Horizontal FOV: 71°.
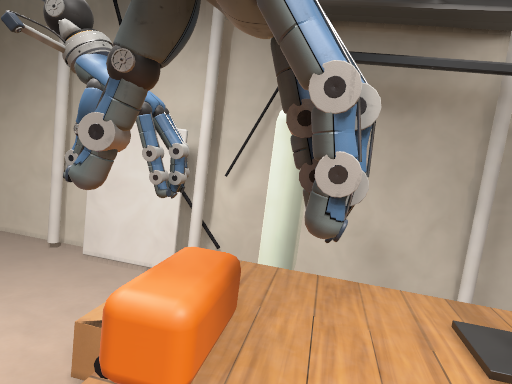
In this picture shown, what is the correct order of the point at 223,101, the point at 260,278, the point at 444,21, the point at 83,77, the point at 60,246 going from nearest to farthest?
the point at 83,77, the point at 260,278, the point at 444,21, the point at 223,101, the point at 60,246

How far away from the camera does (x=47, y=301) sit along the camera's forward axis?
7.772 ft

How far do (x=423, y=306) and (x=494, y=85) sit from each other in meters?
2.34

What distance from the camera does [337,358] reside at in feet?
2.48

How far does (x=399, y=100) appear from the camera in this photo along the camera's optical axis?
2.84 m

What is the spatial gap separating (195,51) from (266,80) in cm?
68.5

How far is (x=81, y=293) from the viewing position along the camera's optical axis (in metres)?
2.54

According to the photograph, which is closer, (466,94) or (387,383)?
(387,383)

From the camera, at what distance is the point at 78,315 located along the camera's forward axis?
2243 millimetres

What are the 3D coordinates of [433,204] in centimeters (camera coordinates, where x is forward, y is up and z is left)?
(286.0, -9.9, -141.1)

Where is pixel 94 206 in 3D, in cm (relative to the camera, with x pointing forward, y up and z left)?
(324.3, -13.1, 145.6)

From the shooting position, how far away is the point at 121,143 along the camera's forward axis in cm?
28.2

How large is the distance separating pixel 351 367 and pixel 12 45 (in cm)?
415.9

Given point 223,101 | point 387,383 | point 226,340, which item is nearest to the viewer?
point 387,383

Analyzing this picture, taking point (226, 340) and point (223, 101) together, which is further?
point (223, 101)

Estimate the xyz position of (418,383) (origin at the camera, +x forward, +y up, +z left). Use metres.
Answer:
(0.703, -0.374, -0.318)

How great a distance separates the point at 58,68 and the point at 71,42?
3070mm

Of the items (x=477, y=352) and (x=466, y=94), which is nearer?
(x=477, y=352)

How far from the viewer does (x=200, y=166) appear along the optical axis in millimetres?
3009

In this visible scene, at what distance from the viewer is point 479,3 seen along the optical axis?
2386mm

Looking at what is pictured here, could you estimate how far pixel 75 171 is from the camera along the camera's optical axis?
0.27 metres

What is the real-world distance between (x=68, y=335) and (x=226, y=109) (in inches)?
80.42

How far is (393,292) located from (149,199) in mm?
2393
